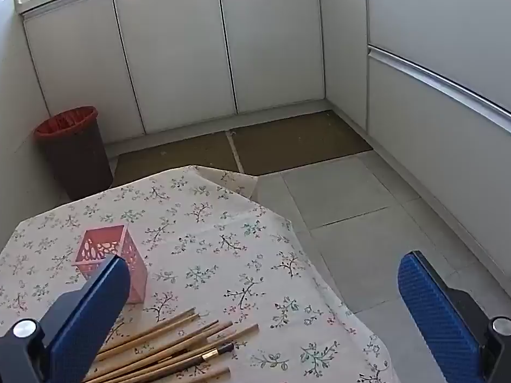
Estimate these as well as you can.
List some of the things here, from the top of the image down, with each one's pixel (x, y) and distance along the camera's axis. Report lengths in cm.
- brown trash can: [70, 142], 100.0 cm
- brown floor mat: [274, 146], 130.9 cm
- brown floor mat: [214, 150], 133.0 cm
- wooden chopstick: [112, 348], 36.7 cm

